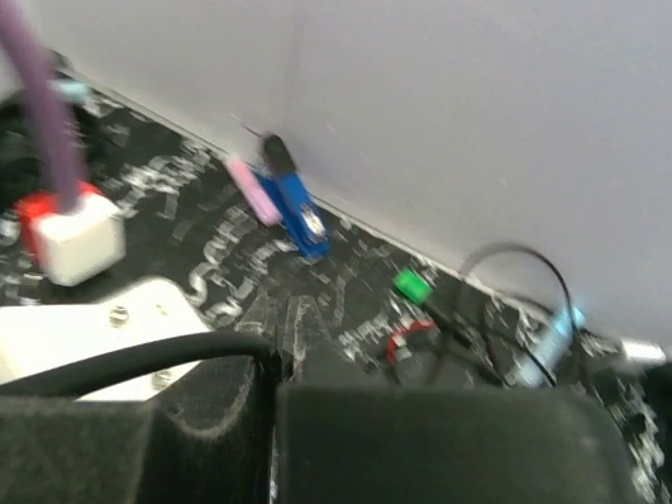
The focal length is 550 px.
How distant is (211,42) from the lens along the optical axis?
0.62 metres

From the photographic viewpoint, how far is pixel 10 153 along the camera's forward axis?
22.28 inches

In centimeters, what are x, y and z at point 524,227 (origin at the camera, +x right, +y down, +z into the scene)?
(19.8, -2.6, 58.5)

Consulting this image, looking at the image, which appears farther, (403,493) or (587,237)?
(587,237)

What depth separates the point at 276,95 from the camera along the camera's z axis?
0.63 meters

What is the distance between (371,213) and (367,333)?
158mm

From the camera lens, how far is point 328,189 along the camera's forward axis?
2.226 ft

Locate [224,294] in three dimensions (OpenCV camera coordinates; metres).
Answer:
(-0.119, 0.045, 0.580)

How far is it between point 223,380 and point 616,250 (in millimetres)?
550

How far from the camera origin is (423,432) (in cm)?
3.2

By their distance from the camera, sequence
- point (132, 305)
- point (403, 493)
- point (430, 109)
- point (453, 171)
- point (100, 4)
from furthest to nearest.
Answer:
point (100, 4) → point (453, 171) → point (430, 109) → point (132, 305) → point (403, 493)

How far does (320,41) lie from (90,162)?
12.44 inches

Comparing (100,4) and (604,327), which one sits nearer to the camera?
(604,327)

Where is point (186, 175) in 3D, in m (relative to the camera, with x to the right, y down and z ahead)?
(-0.185, -0.095, 0.671)

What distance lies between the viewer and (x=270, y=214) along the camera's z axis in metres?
0.64

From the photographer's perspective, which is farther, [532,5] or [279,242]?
[279,242]

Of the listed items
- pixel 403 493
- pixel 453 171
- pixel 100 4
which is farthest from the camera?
pixel 100 4

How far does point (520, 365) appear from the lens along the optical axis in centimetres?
57.7

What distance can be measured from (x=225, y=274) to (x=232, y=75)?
0.774 feet

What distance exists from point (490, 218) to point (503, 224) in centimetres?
1.5

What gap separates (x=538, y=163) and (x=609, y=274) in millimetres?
145

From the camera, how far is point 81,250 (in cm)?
13.2

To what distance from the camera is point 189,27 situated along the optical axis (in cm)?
62.0
